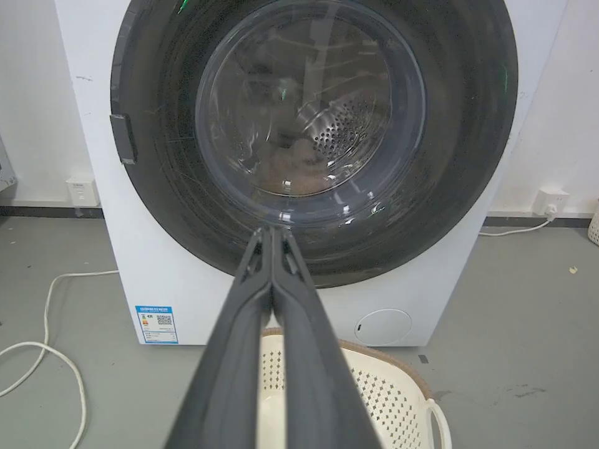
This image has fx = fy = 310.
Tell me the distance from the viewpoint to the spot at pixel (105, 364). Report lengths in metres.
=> 0.60 m
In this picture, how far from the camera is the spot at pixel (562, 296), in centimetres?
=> 89 cm
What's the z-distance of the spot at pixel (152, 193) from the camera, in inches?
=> 16 in
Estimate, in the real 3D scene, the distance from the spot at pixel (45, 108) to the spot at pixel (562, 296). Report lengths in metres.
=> 1.63 m
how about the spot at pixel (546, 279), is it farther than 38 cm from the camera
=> yes
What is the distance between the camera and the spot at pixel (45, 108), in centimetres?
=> 86 cm
